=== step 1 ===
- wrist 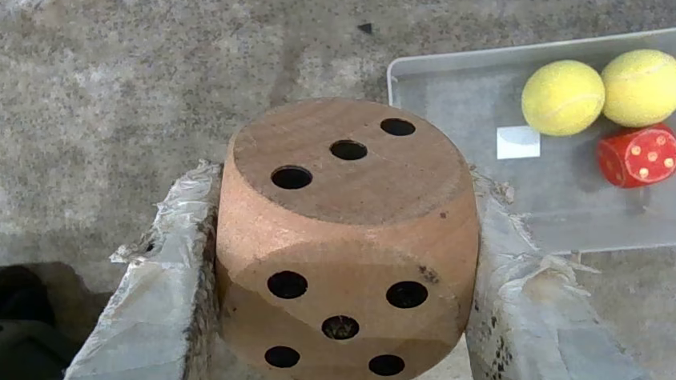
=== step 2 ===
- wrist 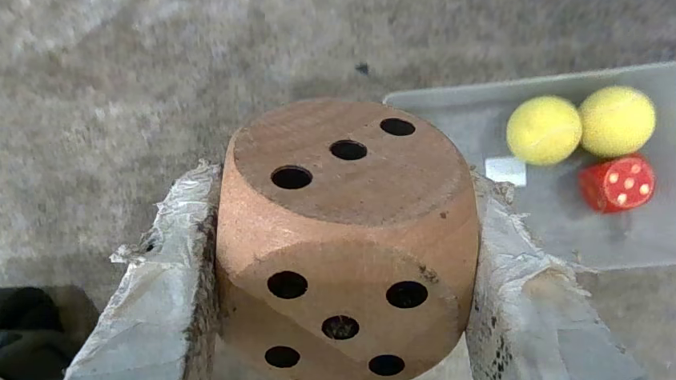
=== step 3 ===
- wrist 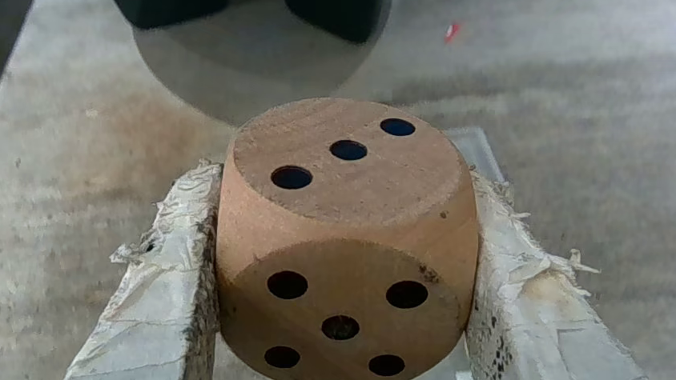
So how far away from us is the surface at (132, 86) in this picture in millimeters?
approx. 1075 mm

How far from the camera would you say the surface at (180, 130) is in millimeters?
approx. 994 mm

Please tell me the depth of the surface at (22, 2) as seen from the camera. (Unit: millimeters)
approx. 1280 mm

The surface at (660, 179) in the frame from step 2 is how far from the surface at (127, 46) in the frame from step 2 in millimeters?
approx. 561 mm

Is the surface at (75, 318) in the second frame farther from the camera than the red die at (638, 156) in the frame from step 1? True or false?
true

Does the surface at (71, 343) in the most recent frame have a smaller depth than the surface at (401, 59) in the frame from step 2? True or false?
false

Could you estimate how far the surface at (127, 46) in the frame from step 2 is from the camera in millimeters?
approx. 542 mm

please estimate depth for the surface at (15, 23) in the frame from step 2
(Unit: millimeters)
approx. 538 mm

